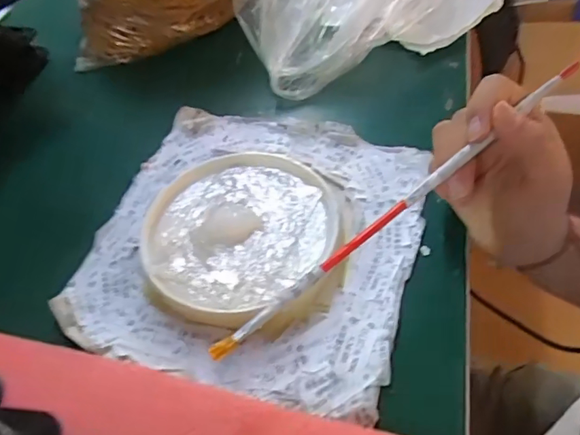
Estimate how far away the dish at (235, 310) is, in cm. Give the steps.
Endpoints: (140, 237), (346, 237)
True size ≈ 12.8 cm
Size in the image = 346 − 140 = 206 px
Focal length ≈ 530 px
Depth = focal length × true size ÷ size in the image = 530 × 12.8 ÷ 206 = 32.9 cm
